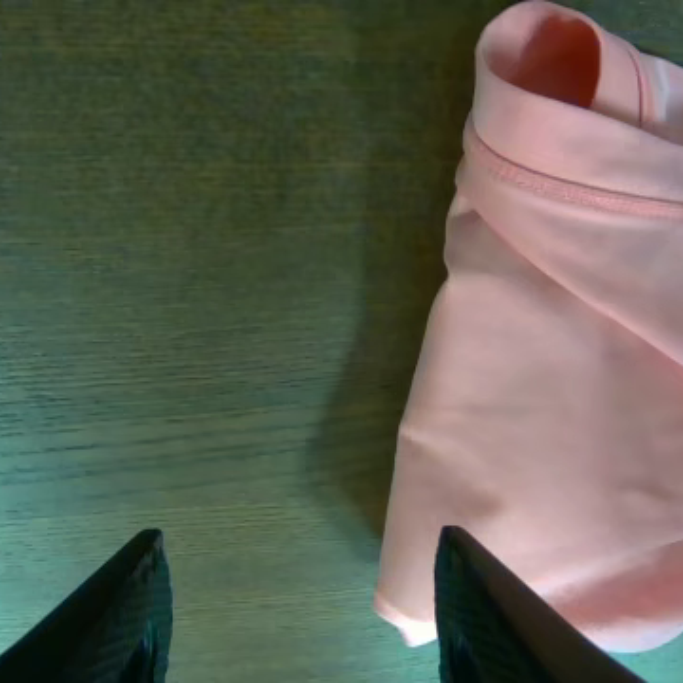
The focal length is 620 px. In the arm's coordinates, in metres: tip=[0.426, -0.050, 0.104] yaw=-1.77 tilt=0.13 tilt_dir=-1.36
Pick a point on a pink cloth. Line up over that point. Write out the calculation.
Pink cloth: pixel (657, 433)
Spot straight below the gripper: (265, 309)
Offset right in the image ≈ 0.109 m
Offset up in the image ≈ -0.023 m
Image right, in the arm's axes = (cos(yaw), sin(yaw)) = (cos(-1.77), sin(-1.77)) = (-0.198, -0.980)
Image up, in the arm's axes = (-sin(yaw), cos(yaw)) = (0.980, -0.198)
Move = offset right × image right + offset up × image up = 0.109 × (-0.198, -0.980) + (-0.023) × (0.980, -0.198) = (-0.044, -0.102) m
Goal = tip + move = (0.426, -0.050) + (-0.044, -0.102) = (0.382, -0.152) m
Length of the move = √((-0.044)² + (-0.102)²) = 0.111 m
Already lined up (within 0.02 m)? 0.111 ≥ 0.02, so no
